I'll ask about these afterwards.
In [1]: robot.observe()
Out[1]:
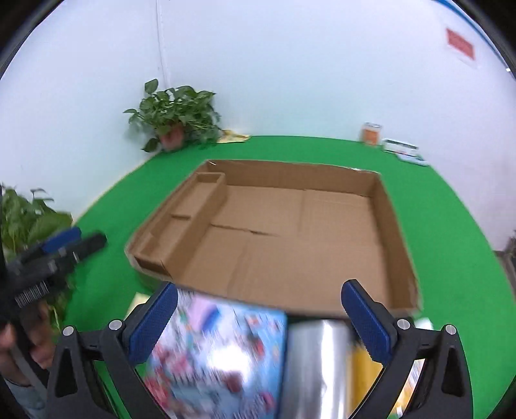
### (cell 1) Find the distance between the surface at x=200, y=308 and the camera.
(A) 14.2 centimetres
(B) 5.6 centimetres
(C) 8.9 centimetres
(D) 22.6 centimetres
(D)

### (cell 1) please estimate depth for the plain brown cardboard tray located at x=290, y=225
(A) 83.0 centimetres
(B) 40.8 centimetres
(B)

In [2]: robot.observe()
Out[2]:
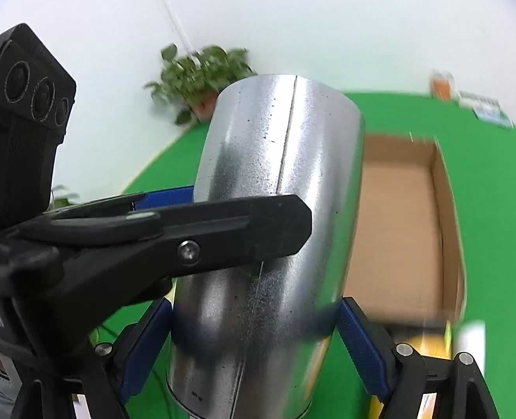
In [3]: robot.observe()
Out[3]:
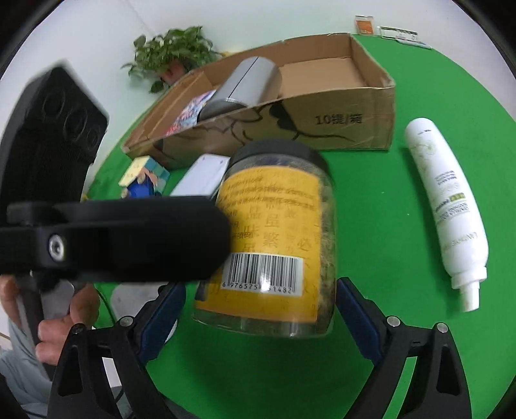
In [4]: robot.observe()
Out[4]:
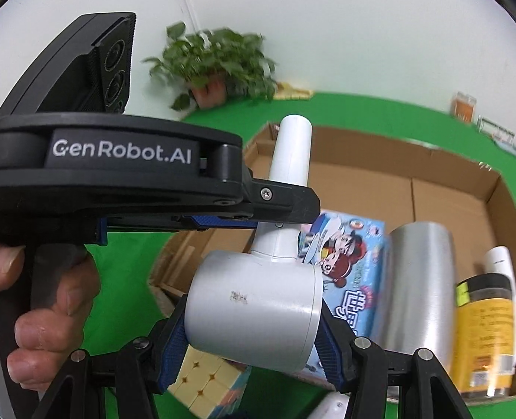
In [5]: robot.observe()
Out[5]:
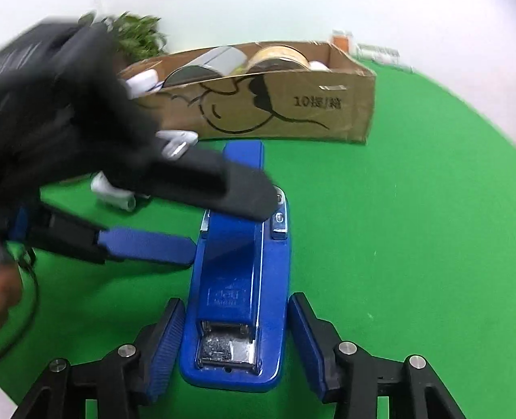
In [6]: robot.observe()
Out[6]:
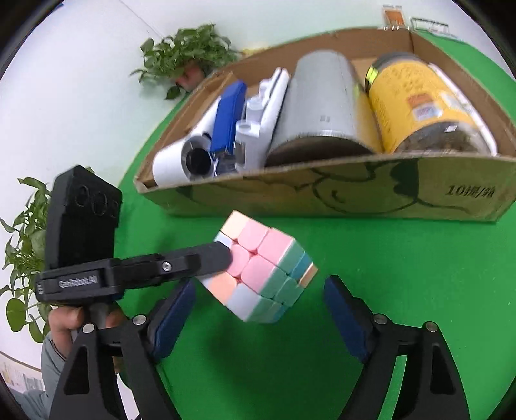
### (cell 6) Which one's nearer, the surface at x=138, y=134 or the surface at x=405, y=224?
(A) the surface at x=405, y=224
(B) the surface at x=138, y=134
(A)

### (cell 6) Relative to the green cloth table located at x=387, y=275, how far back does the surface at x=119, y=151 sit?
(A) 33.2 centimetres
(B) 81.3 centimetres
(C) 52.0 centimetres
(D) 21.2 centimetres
(C)

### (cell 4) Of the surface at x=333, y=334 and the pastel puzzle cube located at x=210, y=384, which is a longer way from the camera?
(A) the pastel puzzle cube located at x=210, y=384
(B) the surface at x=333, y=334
(A)

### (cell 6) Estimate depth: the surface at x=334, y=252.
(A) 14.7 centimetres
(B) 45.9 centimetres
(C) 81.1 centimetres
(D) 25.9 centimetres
(A)

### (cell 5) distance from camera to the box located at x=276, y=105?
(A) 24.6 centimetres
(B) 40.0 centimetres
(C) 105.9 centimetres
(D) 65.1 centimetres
(A)

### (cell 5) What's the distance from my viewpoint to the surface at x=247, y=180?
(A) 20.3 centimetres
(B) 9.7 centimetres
(B)

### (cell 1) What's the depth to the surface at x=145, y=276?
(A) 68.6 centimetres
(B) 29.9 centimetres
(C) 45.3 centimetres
(B)

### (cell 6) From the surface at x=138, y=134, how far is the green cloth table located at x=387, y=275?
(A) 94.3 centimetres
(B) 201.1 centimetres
(A)

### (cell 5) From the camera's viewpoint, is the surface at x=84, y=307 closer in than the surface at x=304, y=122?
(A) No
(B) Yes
(B)

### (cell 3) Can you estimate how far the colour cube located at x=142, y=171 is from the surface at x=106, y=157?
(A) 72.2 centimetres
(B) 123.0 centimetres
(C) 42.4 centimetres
(A)

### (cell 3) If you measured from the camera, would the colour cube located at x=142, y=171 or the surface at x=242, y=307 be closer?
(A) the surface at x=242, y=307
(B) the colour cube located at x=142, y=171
(A)

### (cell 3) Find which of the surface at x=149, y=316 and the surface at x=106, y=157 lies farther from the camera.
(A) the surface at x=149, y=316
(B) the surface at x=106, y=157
(B)

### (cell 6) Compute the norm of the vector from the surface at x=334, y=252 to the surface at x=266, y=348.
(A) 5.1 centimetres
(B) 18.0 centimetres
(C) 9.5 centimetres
(C)

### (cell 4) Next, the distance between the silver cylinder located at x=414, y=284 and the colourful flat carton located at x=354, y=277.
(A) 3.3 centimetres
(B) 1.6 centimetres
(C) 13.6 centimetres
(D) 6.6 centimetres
(D)

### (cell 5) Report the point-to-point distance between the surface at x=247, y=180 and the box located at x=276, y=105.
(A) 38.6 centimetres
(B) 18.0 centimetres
(B)

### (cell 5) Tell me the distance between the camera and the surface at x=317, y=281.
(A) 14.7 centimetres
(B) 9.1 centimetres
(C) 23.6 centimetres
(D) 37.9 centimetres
(A)

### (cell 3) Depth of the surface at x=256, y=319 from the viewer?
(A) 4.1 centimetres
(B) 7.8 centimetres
(B)

